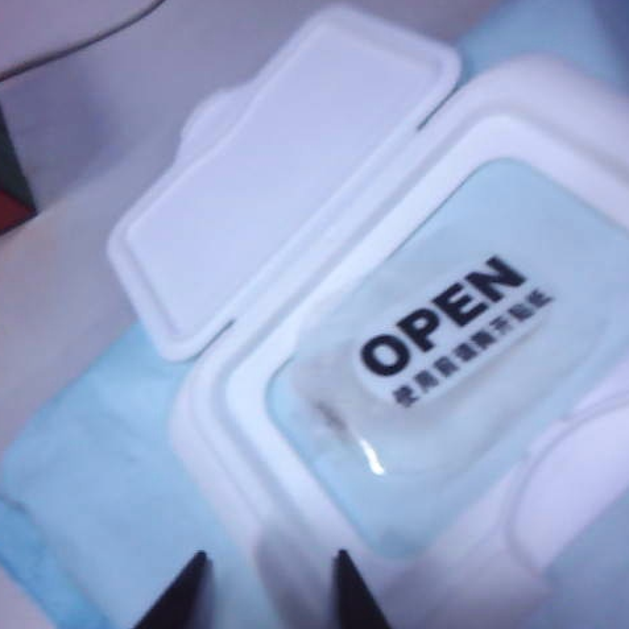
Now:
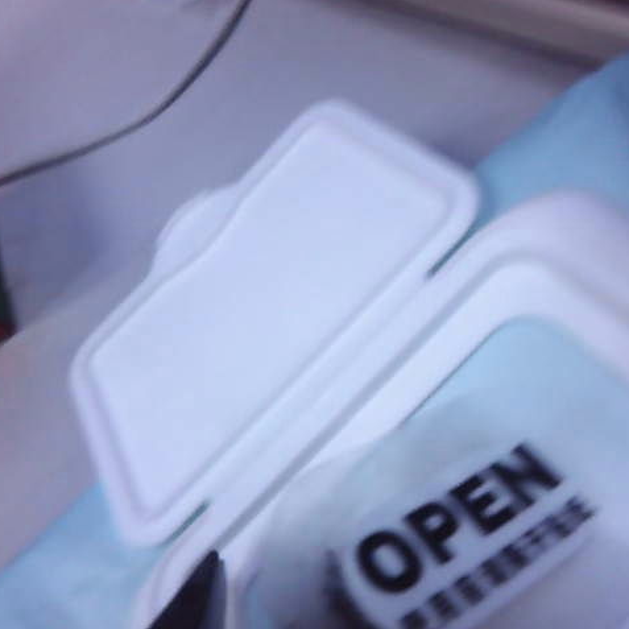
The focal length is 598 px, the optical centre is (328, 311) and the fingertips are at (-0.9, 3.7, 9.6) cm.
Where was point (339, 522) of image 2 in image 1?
[345, 333]
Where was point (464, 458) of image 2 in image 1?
[446, 273]
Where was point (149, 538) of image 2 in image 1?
[185, 353]
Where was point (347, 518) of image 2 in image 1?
[352, 329]
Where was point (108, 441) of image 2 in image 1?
[145, 288]
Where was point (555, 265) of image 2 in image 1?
[526, 113]
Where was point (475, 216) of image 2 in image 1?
[457, 81]
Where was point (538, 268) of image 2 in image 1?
[511, 117]
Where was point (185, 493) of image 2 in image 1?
[213, 317]
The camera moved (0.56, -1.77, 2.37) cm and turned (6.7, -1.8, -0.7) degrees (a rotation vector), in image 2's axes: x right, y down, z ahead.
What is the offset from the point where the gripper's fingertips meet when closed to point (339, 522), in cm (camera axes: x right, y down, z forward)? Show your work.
Same point in image 1: (345, 333)
Lens distortion: small
Without the rotation = (345, 333) rotated by (-6.7, 1.8, 0.7) degrees = (363, 404)
Parallax in y = 404 - 522 = -118 px
Pixels from centre = 404 - 311 = 93 px
Depth = (focal length · move down - pixels from centre · move ahead) / parallax = (598 · (-1.77) - 93 · 2.37) / (-118) = (-1058.46 - 220.41) / (-118) = -1278.87 / (-118) = 10.8 cm
Right of the camera = (x - centre x) · depth / focal length = (339 - 328) · 10.8 / 598 = 0.2 cm
Down from the camera = (y - centre y) · depth / focal length = (522 - 311) · 10.8 / 598 = 3.8 cm
From the fingertips = (right, down, depth) - fingertips = (0.2, 3.8, 10.8) - (-0.9, 3.7, 9.6) = (1.1, 0.1, 1.2) cm
If I closed now, would that point be between the fingertips? maybe
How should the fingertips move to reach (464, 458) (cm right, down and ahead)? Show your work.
Same point in image 1: (446, 273)
Lens distortion: small
Without the rotation = (446, 273) rotated by (-6.7, 1.8, 0.7) degrees = (466, 345)
Parallax in y = 345 - 458 = -113 px
Pixels from centre = 345 - 311 = 34 px
Depth = (focal length · move down - pixels from centre · move ahead) / parallax = (598 · (-1.77) - 34 · 2.37) / (-113) = (-1058.46 - 80.58) / (-113) = -1139.04 / (-113) = 10.1 cm
Right of the camera = (x - centre x) · depth / focal length = (464 - 328) · 10.1 / 598 = 2.3 cm
Down from the camera = (y - centre y) · depth / focal length = (458 - 311) · 10.1 / 598 = 2.5 cm
From the fingertips = (right, down, depth) - fingertips = (2.3, 2.5, 10.1) - (-0.9, 3.7, 9.6) = (3.2, -1.2, 0.5) cm
If I closed now, would that point be between the fingertips? maybe
